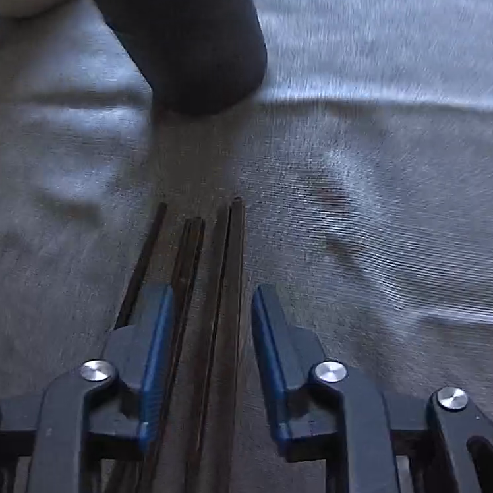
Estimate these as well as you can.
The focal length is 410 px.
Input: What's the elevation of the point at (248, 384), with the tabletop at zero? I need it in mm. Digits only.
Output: 0
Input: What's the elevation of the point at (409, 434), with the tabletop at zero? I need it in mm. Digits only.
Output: 99
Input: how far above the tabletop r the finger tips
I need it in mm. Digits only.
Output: 57
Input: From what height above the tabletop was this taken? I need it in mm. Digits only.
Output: 184
